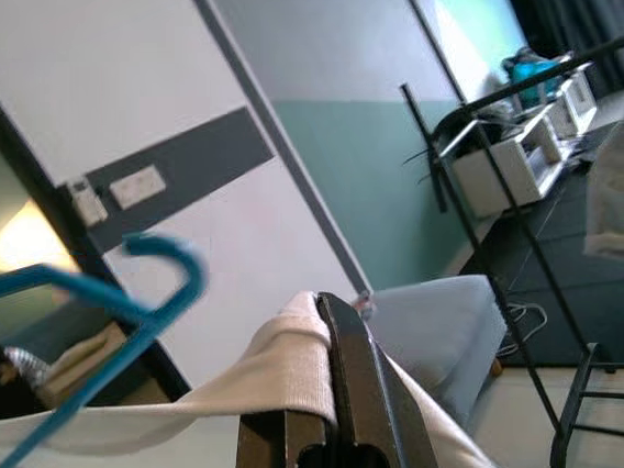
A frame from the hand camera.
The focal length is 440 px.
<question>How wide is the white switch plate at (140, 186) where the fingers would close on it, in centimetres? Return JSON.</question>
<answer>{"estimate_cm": 7}</answer>
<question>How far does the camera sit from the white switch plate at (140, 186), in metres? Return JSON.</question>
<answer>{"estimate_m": 1.22}</answer>
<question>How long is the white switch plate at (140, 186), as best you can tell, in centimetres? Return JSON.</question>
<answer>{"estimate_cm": 14}</answer>
